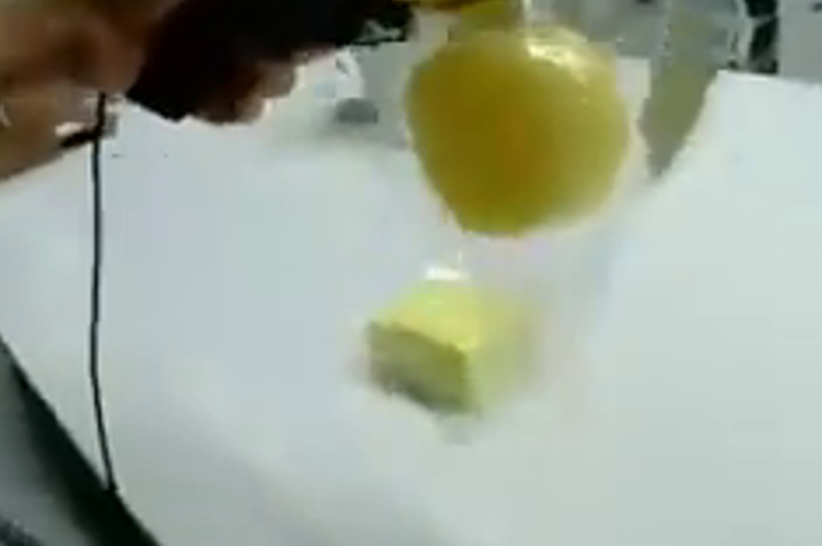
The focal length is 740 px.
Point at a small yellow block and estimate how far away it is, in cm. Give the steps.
Pixel: (452, 344)
Endpoints: (368, 328), (530, 360)
Apparent size = √((530 - 368)² + (360 - 328)²) = 165 px
Real size ≈ 10.2 cm
Distance = focal length · real size / apparent size = 740 · 10.2 / 165 = 45.7 cm
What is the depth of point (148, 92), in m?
0.302
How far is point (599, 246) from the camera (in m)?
0.605
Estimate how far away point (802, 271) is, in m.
0.532
